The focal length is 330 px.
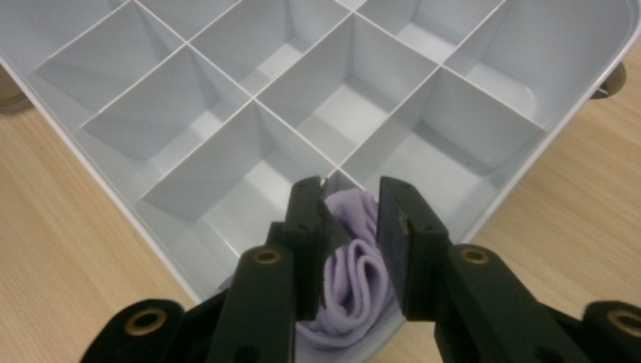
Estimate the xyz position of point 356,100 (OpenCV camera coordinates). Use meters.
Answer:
(0.026, -0.057, 0.233)

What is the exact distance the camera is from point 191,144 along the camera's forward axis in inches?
9.19

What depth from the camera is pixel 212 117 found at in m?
0.239

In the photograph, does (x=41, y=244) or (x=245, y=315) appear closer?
(x=245, y=315)

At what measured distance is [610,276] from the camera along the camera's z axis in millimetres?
179

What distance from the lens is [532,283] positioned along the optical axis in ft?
0.596

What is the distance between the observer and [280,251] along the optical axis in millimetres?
71

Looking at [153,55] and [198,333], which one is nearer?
[198,333]

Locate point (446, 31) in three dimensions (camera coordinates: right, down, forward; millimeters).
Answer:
(95, -112, 244)

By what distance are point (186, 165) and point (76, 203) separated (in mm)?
115

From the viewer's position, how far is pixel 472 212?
0.197 m

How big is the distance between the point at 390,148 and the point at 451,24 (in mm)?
112

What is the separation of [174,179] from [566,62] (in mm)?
234

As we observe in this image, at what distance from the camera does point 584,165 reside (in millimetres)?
202

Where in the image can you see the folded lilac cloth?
(356, 285)

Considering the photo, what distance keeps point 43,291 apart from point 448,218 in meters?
0.257

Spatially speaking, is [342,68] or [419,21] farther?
[419,21]

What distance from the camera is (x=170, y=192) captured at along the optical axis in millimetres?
179
